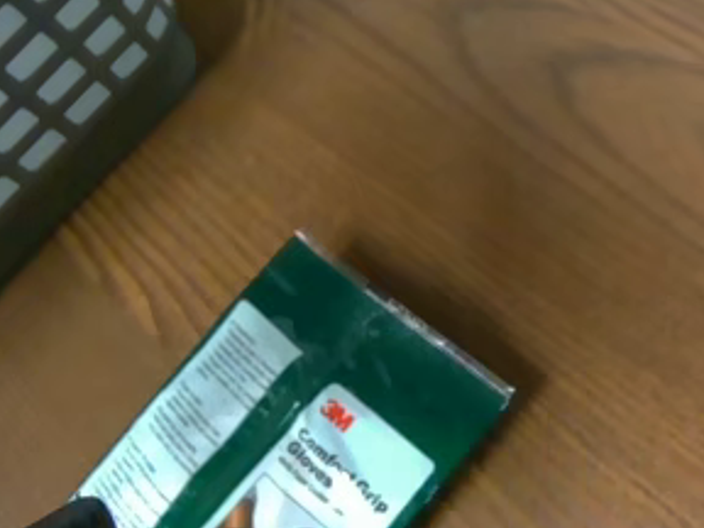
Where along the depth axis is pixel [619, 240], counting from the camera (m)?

Around 0.368 metres

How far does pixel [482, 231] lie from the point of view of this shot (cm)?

Around 40.2 centimetres

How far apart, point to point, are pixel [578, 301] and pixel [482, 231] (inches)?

Around 2.6 inches

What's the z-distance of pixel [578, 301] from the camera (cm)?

Around 36.4 centimetres

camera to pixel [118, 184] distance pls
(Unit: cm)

Around 52.4 centimetres

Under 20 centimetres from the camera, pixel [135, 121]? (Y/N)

N

